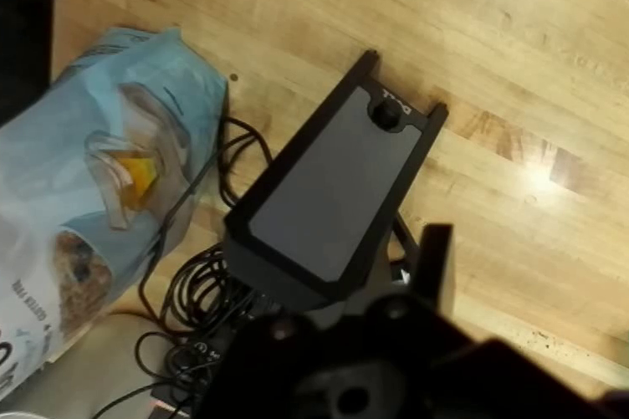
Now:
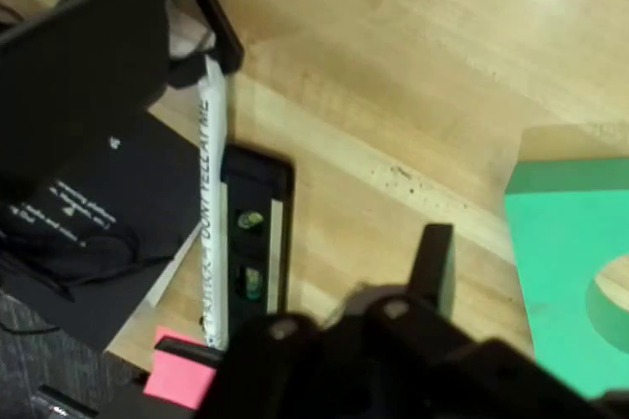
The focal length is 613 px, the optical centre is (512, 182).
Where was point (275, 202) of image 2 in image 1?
hidden
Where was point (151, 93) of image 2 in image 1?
hidden
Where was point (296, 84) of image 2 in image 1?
[464, 281]
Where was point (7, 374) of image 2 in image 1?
hidden
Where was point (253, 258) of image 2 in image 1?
hidden
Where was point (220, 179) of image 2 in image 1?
hidden
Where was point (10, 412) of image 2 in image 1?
out of view
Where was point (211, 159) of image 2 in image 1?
hidden
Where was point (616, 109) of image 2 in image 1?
out of view
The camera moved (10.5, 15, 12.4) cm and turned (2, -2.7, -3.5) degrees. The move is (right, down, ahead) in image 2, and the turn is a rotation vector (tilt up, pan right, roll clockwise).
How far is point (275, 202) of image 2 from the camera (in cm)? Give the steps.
Same point in image 1: hidden, so can't triangulate
Estimated depth ≈ 38.3 cm
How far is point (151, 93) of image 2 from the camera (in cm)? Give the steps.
Same point in image 1: hidden, so can't triangulate
Estimated depth ≈ 31.0 cm
